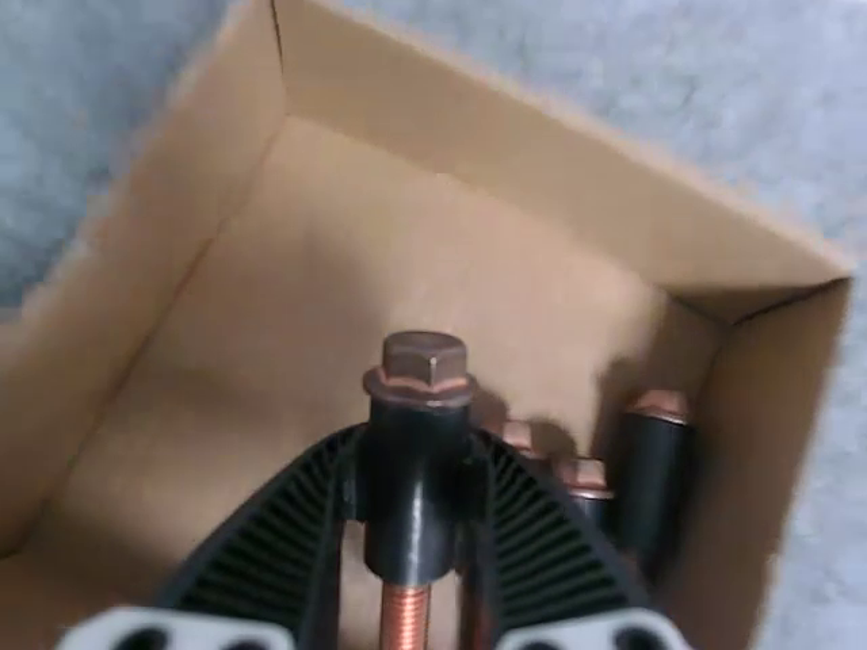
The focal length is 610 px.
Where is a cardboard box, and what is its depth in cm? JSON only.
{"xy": [542, 150], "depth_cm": 15.4}
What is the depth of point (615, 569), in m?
0.086
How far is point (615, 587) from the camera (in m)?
0.083
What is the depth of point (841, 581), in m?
0.180
